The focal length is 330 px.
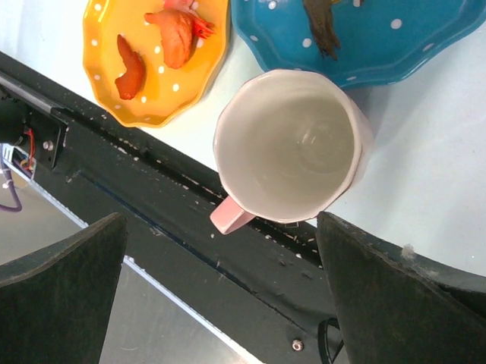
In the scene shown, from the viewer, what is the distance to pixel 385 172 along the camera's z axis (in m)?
0.26

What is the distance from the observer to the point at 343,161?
0.848 ft

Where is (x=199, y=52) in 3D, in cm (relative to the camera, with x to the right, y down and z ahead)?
(-4.2, -12.4, 31.1)

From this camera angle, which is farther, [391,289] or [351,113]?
[351,113]

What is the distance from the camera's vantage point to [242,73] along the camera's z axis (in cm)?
30.4

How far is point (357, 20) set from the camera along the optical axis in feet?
0.81

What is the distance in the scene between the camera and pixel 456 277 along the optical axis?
0.08 metres

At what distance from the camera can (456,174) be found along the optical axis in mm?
239

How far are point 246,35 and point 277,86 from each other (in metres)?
0.11

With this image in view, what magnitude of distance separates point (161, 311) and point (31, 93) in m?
0.36

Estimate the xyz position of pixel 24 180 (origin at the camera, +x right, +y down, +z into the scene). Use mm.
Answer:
(-340, -2, 484)

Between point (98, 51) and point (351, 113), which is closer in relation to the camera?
point (351, 113)

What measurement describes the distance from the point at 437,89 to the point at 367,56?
0.177ft

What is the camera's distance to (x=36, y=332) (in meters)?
0.07

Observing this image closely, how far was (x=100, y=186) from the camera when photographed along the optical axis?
0.40 metres

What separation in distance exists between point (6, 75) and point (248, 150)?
19.14 inches

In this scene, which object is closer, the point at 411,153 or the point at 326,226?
the point at 326,226
